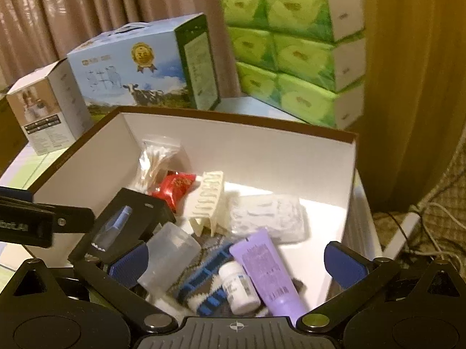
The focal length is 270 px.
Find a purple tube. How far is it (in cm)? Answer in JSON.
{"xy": [268, 271], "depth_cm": 24.5}
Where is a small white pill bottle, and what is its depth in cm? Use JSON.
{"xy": [239, 286], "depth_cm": 23.2}
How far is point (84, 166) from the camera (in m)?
0.34
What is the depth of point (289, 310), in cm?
21.5
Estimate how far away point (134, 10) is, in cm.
109.2
